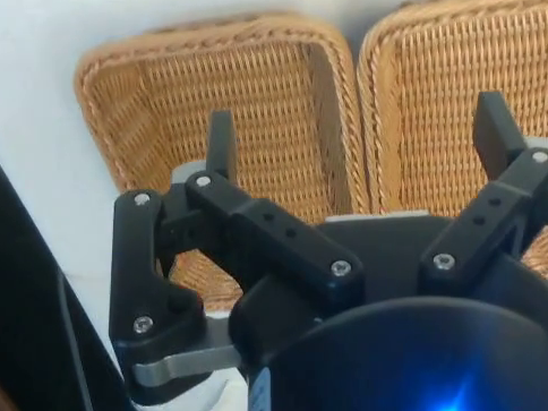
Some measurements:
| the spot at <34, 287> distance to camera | 146.5 cm |
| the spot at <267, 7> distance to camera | 51.2 cm |
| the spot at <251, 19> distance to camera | 47.2 cm |
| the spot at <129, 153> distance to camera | 54.9 cm |
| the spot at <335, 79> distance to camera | 48.3 cm |
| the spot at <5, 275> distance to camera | 152.6 cm |
